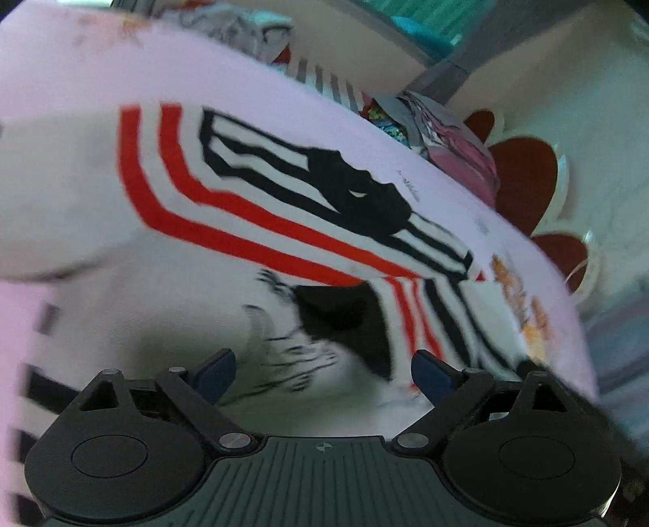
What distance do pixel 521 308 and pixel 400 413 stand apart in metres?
0.424

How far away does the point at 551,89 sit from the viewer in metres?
1.162

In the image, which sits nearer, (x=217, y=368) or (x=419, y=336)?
(x=217, y=368)

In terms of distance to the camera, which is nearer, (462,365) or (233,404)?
(233,404)

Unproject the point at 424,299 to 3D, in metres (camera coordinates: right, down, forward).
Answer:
(0.103, 0.021, 0.311)

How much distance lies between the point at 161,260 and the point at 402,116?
1233 mm

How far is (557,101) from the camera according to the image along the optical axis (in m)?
1.126

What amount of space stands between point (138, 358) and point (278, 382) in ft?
0.290

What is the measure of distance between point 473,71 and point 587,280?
1.419 meters

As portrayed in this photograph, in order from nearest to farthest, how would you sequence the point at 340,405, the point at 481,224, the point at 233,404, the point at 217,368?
the point at 217,368
the point at 233,404
the point at 340,405
the point at 481,224

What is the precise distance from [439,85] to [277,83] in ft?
5.367

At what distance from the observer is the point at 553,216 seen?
1.060 m

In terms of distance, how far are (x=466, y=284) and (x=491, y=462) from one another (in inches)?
14.68

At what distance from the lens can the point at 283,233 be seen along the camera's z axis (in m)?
0.246

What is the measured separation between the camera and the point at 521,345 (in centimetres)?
43.2

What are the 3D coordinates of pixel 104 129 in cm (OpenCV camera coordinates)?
(-18.9, -12.8, 18.1)

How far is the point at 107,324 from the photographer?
137 mm

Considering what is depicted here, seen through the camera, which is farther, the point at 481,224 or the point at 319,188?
the point at 481,224

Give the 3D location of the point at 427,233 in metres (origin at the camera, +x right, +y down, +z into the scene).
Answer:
(0.137, -0.063, 0.393)

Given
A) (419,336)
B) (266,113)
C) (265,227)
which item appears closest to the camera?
(265,227)

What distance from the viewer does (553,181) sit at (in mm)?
1073

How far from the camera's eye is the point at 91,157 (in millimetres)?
165

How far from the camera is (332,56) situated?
138.0 cm
